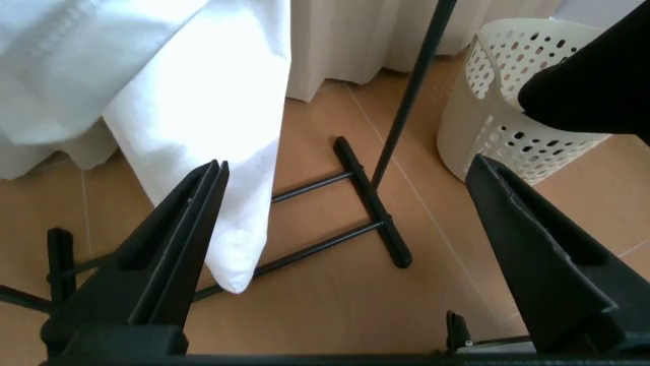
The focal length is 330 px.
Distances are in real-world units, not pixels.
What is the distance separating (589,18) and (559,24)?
470mm

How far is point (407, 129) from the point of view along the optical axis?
1.042 meters

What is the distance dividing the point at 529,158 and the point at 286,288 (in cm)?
62.6

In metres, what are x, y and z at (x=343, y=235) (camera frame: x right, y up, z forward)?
(0.054, -0.131, 0.831)

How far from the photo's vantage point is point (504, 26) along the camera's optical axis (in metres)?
0.842

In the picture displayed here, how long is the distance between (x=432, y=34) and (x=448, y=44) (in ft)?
2.617

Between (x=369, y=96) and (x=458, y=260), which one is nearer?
(x=458, y=260)

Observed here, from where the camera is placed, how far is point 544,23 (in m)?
0.842

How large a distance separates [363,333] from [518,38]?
84.9 centimetres

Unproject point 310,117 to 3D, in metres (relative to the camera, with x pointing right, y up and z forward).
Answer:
(-0.037, 0.206, 1.046)

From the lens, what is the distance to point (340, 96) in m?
1.101

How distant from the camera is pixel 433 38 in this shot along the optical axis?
45.6cm

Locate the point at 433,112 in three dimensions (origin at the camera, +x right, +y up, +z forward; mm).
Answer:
(363, 231, 1084)

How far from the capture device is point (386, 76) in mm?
1158

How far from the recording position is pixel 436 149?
1.004 m

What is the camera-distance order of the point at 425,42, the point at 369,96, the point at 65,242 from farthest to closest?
the point at 369,96
the point at 65,242
the point at 425,42

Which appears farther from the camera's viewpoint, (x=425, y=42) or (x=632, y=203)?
(x=632, y=203)

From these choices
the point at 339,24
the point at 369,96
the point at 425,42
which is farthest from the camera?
the point at 369,96

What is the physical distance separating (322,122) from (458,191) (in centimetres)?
45.1

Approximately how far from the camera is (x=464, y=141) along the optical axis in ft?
2.738

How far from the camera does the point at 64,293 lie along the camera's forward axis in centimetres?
70.6

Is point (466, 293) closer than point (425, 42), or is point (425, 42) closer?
point (425, 42)

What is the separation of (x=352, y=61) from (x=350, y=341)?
2.540 ft
